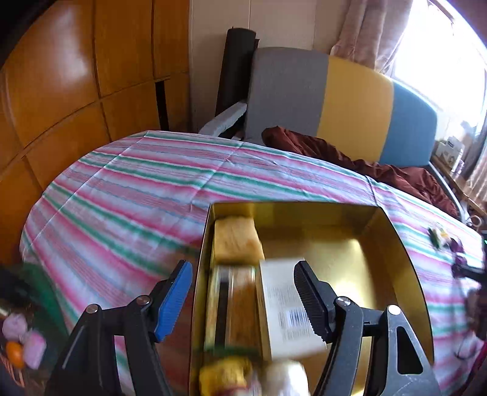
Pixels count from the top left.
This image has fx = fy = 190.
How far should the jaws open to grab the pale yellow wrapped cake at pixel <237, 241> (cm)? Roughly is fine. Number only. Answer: 5
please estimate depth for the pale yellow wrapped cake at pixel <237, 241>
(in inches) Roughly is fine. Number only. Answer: 9
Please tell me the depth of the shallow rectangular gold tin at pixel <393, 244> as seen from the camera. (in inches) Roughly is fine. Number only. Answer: 8
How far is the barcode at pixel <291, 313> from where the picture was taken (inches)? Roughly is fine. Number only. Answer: 6
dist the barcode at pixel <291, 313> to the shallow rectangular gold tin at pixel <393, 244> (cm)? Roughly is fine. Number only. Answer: 20
